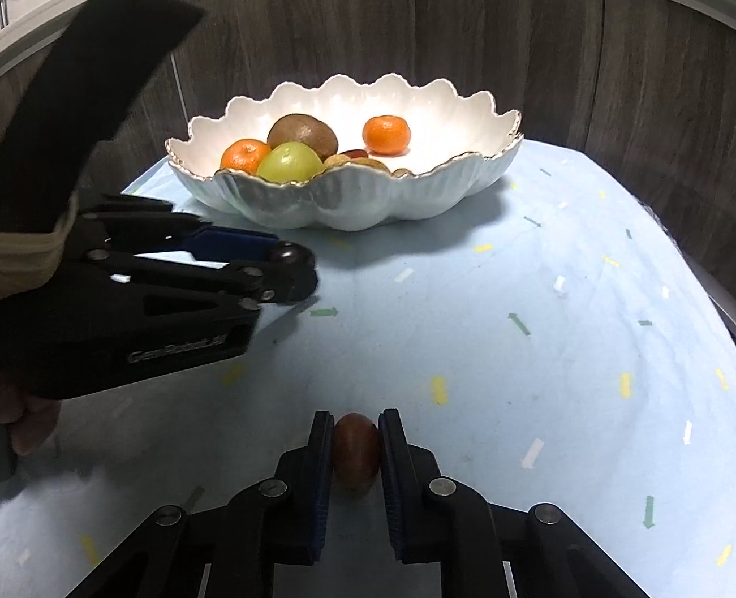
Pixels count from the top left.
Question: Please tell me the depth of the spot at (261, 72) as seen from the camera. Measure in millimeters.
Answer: 461 millimeters

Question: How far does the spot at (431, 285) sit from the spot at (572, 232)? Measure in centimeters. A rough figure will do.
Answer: 13 centimeters

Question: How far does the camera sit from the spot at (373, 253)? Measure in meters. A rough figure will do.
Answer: 0.21 meters

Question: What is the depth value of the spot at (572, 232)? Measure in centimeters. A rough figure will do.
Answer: 23 centimeters

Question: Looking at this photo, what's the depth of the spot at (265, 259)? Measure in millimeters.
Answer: 181 millimeters

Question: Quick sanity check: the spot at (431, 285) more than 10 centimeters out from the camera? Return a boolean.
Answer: true

